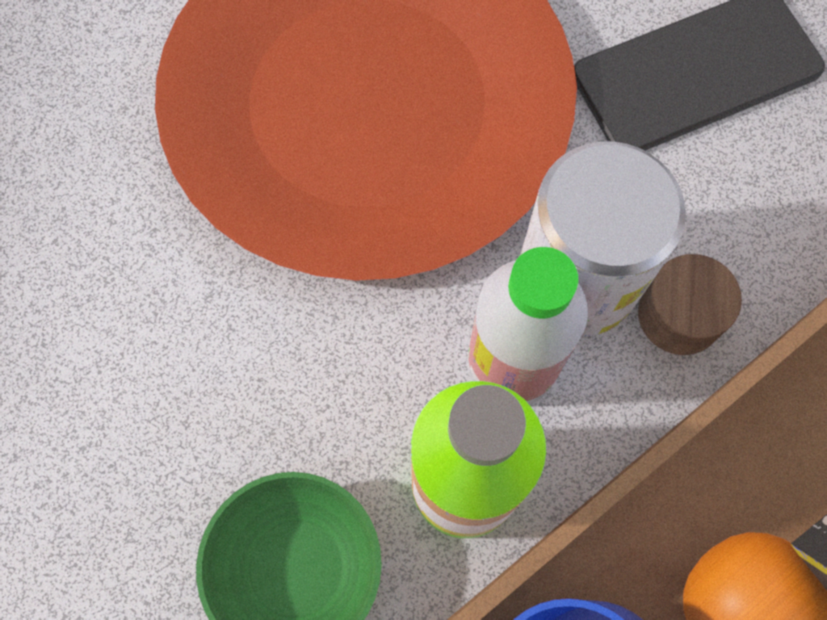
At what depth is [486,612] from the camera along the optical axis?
434 millimetres

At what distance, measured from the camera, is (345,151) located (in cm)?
59.0

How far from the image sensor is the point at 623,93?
1.963ft

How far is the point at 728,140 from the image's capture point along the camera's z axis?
1.957ft

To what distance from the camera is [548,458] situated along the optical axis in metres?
0.532

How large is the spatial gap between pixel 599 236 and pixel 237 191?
0.233 m

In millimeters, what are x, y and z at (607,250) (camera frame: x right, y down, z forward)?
(95, -29, 454)

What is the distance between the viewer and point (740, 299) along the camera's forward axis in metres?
0.524

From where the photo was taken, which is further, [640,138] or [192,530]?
[640,138]

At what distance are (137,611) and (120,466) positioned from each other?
0.081 metres

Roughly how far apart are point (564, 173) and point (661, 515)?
0.657 ft

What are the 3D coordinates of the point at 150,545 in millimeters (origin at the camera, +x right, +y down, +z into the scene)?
(-146, 131, 517)

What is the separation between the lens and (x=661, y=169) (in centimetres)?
46.8

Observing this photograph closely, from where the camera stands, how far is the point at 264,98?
1.976 ft

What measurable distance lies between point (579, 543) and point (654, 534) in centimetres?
4.2

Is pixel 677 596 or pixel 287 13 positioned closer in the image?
pixel 677 596

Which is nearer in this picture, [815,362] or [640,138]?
[815,362]
